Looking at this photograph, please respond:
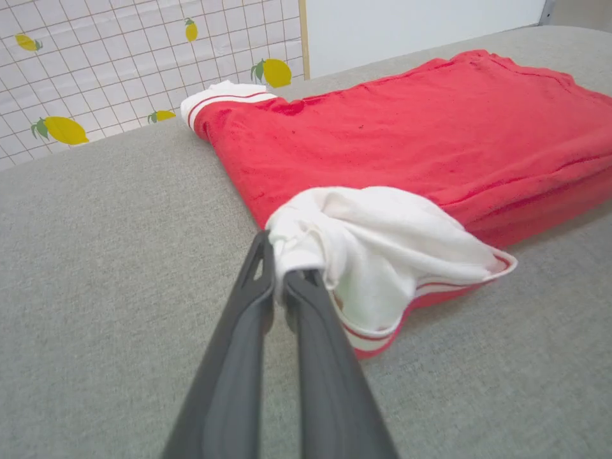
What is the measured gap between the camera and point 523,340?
167 mm

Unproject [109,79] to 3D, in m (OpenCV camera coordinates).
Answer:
(-0.485, -0.373, 0.696)

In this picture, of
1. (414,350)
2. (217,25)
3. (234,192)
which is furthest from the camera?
(217,25)

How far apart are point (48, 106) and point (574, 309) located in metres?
0.979

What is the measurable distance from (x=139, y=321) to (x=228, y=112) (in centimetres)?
19.0

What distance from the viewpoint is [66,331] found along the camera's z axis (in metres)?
0.168

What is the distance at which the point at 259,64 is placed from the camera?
2.733 feet

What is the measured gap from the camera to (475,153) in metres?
0.252

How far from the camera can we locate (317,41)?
1033 millimetres

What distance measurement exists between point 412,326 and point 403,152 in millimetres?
147

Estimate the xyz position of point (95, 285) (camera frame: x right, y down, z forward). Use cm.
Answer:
(-13.7, 3.7, 18.8)

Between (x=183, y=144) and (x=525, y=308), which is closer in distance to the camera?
(x=525, y=308)

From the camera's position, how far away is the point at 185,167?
27.2 centimetres

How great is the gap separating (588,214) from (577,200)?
0.049ft

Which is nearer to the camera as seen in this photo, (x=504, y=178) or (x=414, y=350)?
(x=414, y=350)

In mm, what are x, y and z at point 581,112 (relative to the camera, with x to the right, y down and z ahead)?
(230, -98, 277)

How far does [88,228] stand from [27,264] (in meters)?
0.049

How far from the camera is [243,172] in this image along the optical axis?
22.9cm

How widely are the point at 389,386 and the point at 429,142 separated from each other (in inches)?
7.71

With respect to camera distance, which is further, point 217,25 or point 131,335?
point 217,25

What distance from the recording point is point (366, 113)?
307 mm

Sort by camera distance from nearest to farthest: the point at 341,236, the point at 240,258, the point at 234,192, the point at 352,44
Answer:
the point at 341,236, the point at 240,258, the point at 234,192, the point at 352,44

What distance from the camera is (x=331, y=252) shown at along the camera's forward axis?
10.5 centimetres
